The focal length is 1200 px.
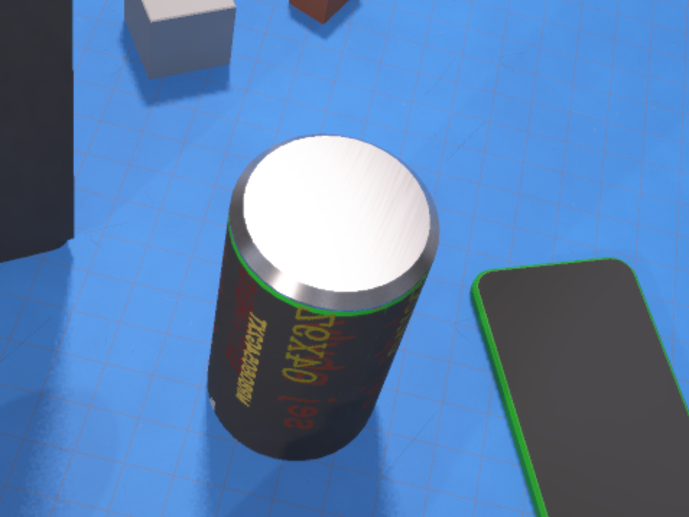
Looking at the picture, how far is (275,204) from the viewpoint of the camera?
367 mm

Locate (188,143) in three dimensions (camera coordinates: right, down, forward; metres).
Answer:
(-0.068, -0.050, 0.526)

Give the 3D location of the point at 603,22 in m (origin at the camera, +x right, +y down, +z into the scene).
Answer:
(0.132, -0.121, 0.609)

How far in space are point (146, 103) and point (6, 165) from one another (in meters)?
0.127

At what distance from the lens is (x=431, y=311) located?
1.638 ft

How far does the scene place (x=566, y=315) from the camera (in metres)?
0.499

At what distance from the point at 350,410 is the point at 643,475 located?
125 mm

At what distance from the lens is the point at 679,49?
60.7cm

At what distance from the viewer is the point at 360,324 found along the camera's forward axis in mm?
365

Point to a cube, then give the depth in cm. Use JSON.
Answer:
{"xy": [178, 12], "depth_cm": 51.5}

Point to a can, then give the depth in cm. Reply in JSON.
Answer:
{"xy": [315, 292], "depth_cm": 35.3}

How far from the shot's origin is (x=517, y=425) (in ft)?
1.536

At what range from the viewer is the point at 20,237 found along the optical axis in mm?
465

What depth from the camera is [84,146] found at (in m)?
0.517

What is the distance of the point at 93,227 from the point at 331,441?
138 millimetres

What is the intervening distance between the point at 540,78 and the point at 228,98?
0.153 metres
